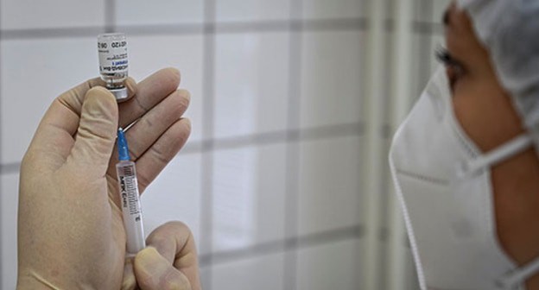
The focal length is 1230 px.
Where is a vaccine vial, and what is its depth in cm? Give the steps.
Position in the image: (113, 63)
Edges: (110, 34), (118, 102)
Size in the image = √((118 - 110)² + (102 - 34)²) = 68 px
Physical size ≈ 3.2 cm
Depth = focal length × physical size / size in the image = 1230 × 3.2 / 68 = 57.9 cm
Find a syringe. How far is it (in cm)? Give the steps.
Position in the image: (129, 198)
Edges: (120, 128), (136, 254)
Size in the image = √((136 - 120)² + (254 - 128)²) = 127 px
Physical size ≈ 6.1 cm
Depth = focal length × physical size / size in the image = 1230 × 6.1 / 127 = 59.1 cm
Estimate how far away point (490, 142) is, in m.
0.49
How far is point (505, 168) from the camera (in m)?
0.49
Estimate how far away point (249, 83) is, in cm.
81.7
